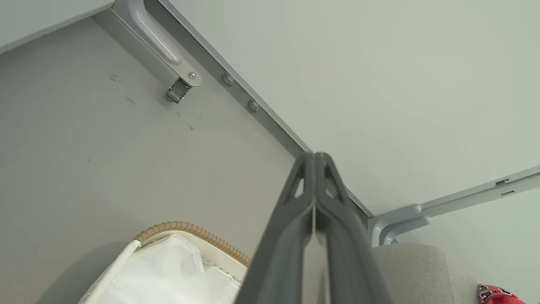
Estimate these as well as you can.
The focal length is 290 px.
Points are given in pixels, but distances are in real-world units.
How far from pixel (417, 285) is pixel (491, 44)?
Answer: Around 52.9 centimeters, point to point.
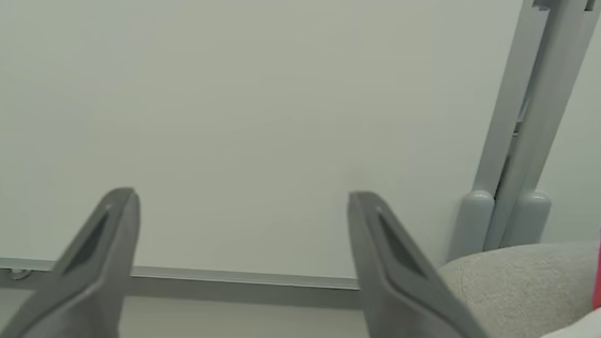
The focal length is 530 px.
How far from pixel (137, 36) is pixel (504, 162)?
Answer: Around 47.7 centimeters, point to point.
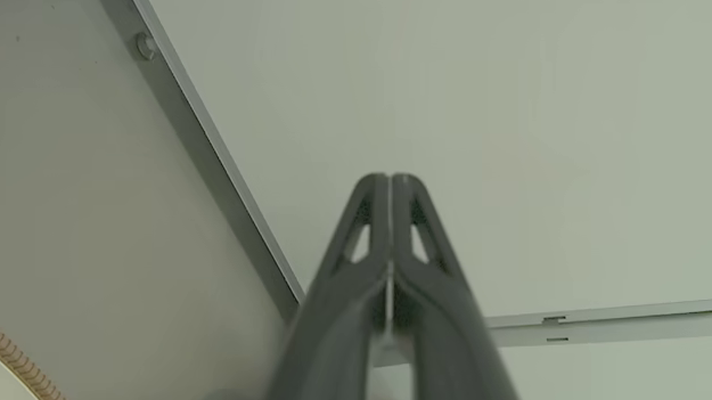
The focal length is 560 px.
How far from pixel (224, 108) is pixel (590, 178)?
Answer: Around 50.7 centimeters, point to point.
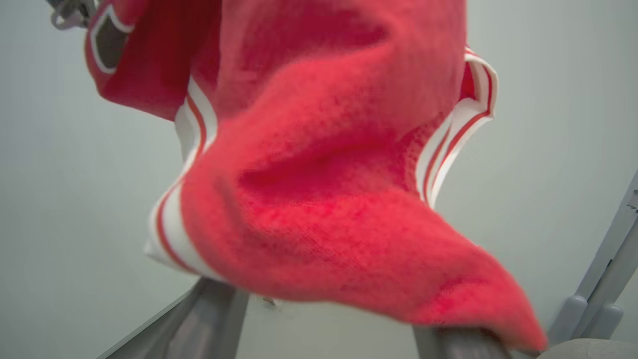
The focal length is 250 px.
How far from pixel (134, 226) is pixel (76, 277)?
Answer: Around 13.6 centimeters, point to point.
